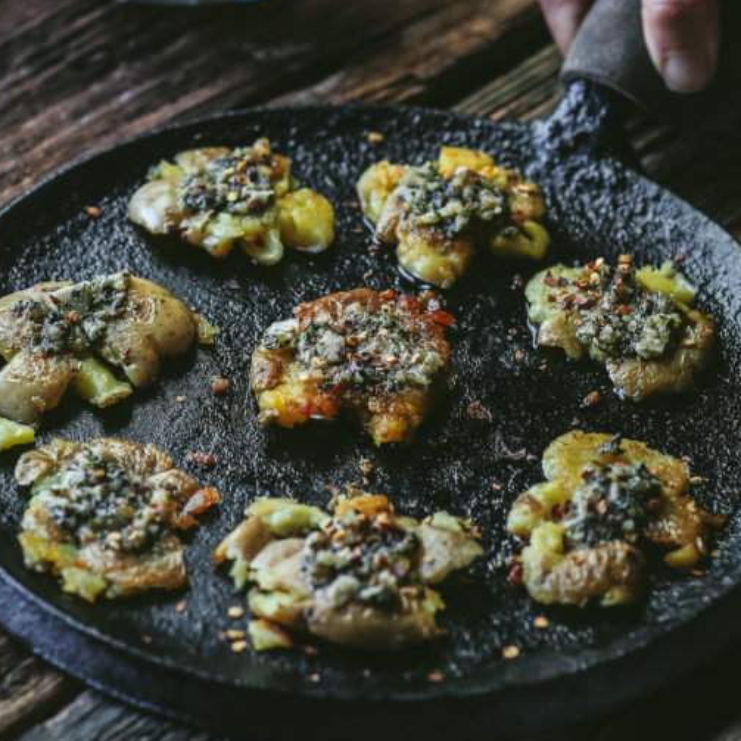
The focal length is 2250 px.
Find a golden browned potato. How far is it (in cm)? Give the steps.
Location: (348, 567)
Endpoints: (215, 559), (480, 556)
Size in the image = √((480 − 215)² + (559 − 556)²) = 265 px
True size ≈ 7.1 cm
Depth = focal length × true size ÷ size in the image = 2250 × 7.1 ÷ 265 = 60.3 cm
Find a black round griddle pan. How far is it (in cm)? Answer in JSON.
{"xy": [321, 457], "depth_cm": 63.9}
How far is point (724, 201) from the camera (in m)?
0.720
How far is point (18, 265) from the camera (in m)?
0.677
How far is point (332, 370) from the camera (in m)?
0.644
